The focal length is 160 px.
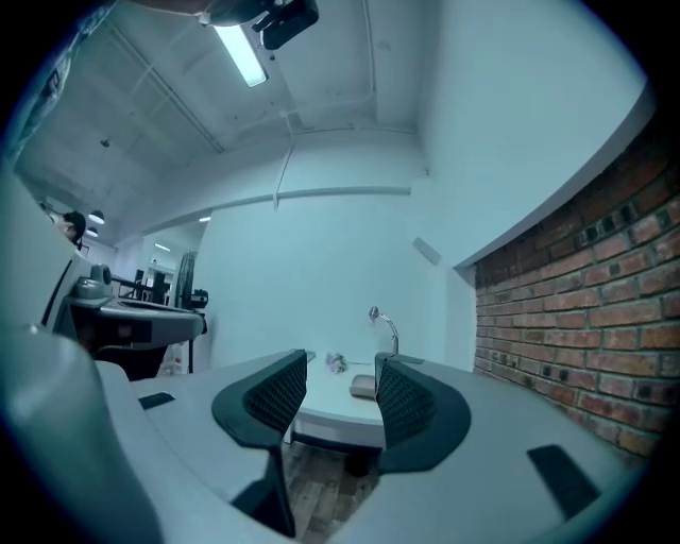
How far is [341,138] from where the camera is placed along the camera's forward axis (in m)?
1.507

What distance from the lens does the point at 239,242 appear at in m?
1.448

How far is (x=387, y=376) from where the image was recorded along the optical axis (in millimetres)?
76

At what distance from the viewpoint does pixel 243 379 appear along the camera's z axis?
56 millimetres

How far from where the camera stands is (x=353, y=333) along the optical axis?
1058mm

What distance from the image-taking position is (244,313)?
4.072 ft

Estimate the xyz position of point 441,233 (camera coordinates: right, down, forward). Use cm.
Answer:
(69.0, -27.1, 97.1)

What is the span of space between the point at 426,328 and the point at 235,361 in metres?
1.555

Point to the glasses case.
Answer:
(366,386)

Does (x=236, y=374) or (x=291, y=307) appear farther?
(x=291, y=307)

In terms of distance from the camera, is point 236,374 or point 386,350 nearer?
point 236,374

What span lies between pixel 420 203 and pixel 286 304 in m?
1.263

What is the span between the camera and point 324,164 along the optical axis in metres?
1.433

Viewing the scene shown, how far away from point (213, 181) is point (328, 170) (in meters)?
1.816

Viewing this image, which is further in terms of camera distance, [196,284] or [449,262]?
[196,284]

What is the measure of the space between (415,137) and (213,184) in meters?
2.685

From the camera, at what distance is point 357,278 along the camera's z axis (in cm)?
114.9

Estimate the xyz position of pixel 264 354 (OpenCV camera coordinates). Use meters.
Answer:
(-0.600, 0.645, 1.127)
